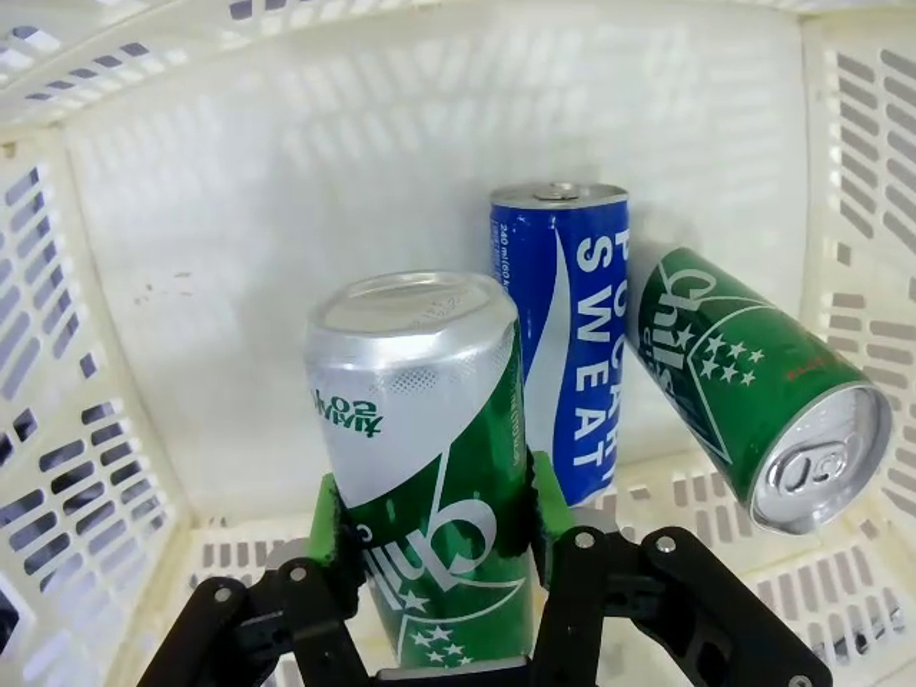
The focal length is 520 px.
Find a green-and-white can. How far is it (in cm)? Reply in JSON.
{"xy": [424, 458], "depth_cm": 10.9}
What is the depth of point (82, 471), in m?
0.188
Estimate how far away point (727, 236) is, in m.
0.217
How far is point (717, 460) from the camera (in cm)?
13.6
